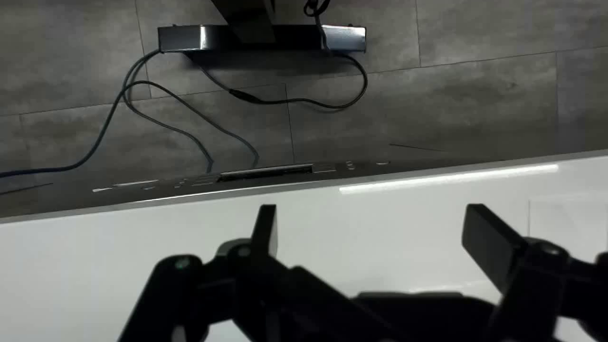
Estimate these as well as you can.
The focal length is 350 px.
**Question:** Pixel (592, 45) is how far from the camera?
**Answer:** ~124.3 cm

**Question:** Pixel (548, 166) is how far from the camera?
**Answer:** ~34.2 cm

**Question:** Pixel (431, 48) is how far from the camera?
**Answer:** ~124.1 cm

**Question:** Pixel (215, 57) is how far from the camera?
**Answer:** ~124.0 cm

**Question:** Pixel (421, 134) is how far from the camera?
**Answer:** ~127.6 cm

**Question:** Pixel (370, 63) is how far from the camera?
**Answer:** ~124.7 cm

